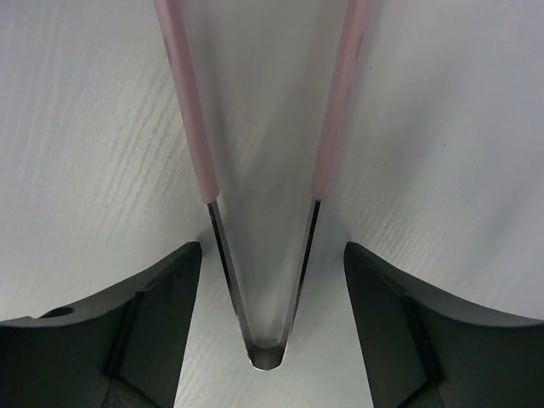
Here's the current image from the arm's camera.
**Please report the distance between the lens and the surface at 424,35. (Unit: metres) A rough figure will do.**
0.13 metres.

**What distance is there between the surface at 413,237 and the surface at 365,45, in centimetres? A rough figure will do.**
8 centimetres.

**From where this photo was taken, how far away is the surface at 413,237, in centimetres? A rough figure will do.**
15 centimetres.

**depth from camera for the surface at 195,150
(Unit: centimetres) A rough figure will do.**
14 centimetres.

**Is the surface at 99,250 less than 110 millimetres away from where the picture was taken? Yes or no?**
No.

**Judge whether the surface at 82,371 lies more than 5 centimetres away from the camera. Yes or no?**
Yes.

